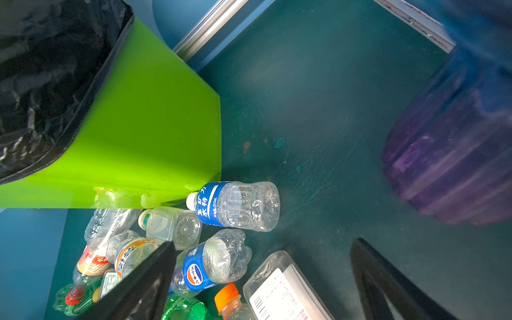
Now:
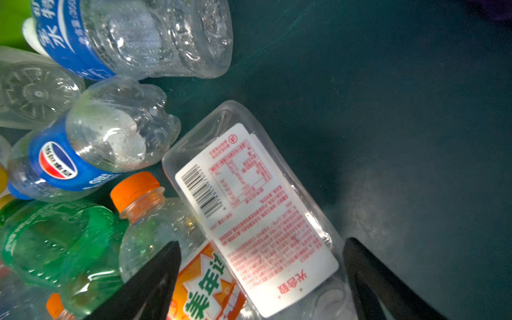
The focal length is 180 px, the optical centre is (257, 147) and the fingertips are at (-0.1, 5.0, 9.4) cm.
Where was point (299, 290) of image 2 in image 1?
out of view
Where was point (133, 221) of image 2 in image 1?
[226, 318]
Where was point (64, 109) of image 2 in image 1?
[193, 237]
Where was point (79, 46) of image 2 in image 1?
[212, 215]
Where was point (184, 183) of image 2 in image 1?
[254, 304]
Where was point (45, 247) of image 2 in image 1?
out of view
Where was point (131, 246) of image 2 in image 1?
out of view
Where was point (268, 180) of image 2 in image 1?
[296, 305]
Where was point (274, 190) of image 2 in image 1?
[300, 312]
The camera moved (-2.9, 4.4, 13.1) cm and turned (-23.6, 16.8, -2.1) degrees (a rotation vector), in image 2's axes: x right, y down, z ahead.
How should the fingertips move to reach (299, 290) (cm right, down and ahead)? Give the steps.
In image 1: out of view, so can't triangulate
Depth ≈ 9.2 cm
Right of the camera ≈ 2.1 cm
Down from the camera ≈ 6.9 cm
Offset = (right, down, depth) - fingertips = (2.1, 6.9, 9.2) - (-0.1, 5.0, 9.4) = (2.2, 1.9, -0.2) cm
Is that point where the fingertips would close? maybe
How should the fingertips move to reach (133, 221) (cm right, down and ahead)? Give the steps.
In image 1: (226, 318)
Lens distortion: small
Without the rotation = (226, 318) rotated by (23.6, -16.8, 2.1) degrees = (178, 219)
Shift in x = 178 - 133 = 45 px
Pixels from centre = 178 - 257 = -79 px
Depth = (focal length * move right - pixels from centre * move ahead) / shift = (180 * (-2.9) - (-79) * 13.1) / 45 = (-522 - (-1034.9)) / 45 = 512.9 / 45 = 11.4 cm
Right of the camera ≈ -7.9 cm
Down from the camera ≈ 4.4 cm
Offset = (right, down, depth) - fingertips = (-7.9, 4.4, 11.4) - (-0.1, 5.0, 9.4) = (-7.8, -0.6, 2.0) cm
Is that point where the fingertips would close? no
